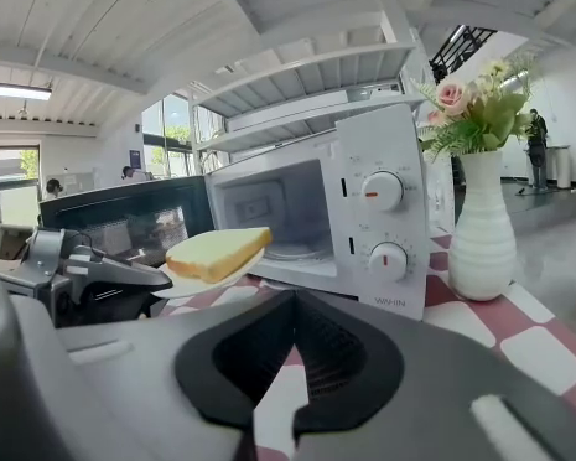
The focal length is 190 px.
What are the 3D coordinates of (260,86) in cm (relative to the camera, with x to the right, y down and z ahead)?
(-25.3, -123.0, 131.7)

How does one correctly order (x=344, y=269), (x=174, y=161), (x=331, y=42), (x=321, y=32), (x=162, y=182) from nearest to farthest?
(x=344, y=269) < (x=162, y=182) < (x=321, y=32) < (x=331, y=42) < (x=174, y=161)

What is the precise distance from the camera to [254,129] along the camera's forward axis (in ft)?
4.407

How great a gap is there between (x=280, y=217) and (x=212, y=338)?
0.572 meters

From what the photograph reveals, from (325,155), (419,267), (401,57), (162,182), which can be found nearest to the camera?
(419,267)

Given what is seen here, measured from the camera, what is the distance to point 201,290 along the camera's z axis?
19.2 cm

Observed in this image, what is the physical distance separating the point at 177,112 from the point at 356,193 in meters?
6.122

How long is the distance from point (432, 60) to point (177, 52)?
5.490 metres

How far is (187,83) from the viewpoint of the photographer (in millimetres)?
1937

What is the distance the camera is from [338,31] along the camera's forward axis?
1303mm

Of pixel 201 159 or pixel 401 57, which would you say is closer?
pixel 401 57

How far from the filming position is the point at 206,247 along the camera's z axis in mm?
251

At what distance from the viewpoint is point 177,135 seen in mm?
4410

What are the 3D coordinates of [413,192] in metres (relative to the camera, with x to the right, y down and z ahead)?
(0.120, -0.033, 0.155)

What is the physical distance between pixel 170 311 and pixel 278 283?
224 millimetres

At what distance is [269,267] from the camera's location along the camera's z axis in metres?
0.368

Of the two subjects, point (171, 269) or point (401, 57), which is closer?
point (171, 269)

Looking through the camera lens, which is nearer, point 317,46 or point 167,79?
point 167,79

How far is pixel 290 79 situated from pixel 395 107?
1.623 m

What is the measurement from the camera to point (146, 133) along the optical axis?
3.787m

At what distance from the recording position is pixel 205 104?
143.8 cm

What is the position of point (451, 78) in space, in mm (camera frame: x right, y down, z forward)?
(188, -167, 125)

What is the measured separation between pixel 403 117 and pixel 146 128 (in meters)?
5.770
